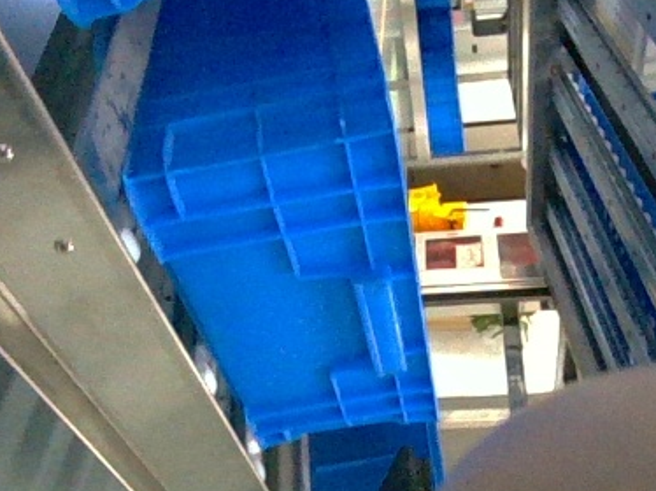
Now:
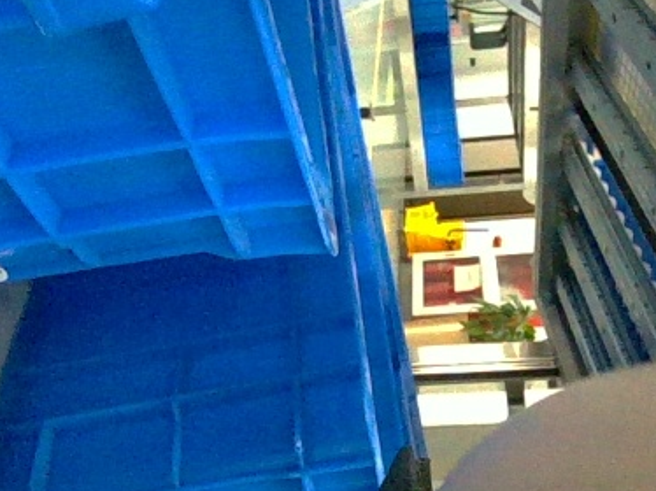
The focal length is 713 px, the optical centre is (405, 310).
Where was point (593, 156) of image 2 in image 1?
[578, 83]
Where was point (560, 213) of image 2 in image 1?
[549, 141]
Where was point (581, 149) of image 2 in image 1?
[567, 78]
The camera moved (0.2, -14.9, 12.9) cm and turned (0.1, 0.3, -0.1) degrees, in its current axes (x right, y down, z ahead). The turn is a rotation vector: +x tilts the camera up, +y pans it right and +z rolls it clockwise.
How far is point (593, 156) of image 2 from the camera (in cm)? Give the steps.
In image 1: (578, 83)
Lens distortion: small
With the camera's turn undone = (578, 83) rotated by (-0.1, -0.3, 0.1) degrees = (574, 85)
Disparity in y = 85 - 156 = -71 px
Pixels from centre = 85 - 310 = -225 px
Depth = (focal length × move down - pixels from centre × move ahead) / disparity = (713 × (-14.9) - (-225) × 12.9) / (-71) = (-10623.7 - (-2902.5)) / (-71) = -7721.2 / (-71) = 108.7 cm
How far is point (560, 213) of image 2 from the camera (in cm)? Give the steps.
In image 1: (549, 141)
Lens distortion: small
With the camera's turn undone = (549, 141) rotated by (-0.1, -0.3, 0.1) degrees = (545, 143)
Disparity in y = 143 - 213 = -70 px
Pixels from centre = 143 - 310 = -167 px
Depth = (focal length × move down - pixels from centre × move ahead) / disparity = (713 × (-14.9) - (-167) × 12.9) / (-70) = (-10623.7 - (-2154.3)) / (-70) = -8469.4 / (-70) = 121.0 cm
